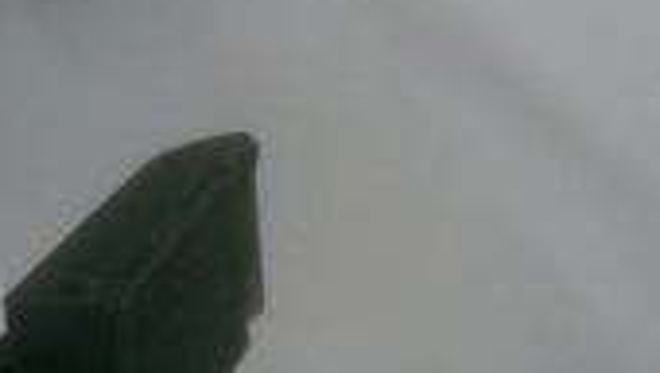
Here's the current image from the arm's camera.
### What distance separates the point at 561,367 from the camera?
197mm

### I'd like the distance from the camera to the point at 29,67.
304mm

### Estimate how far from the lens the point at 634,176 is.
226mm

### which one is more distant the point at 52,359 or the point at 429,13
the point at 429,13

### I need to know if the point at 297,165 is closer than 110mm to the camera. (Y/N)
N

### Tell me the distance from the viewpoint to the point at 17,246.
255mm

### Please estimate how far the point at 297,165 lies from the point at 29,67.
110mm

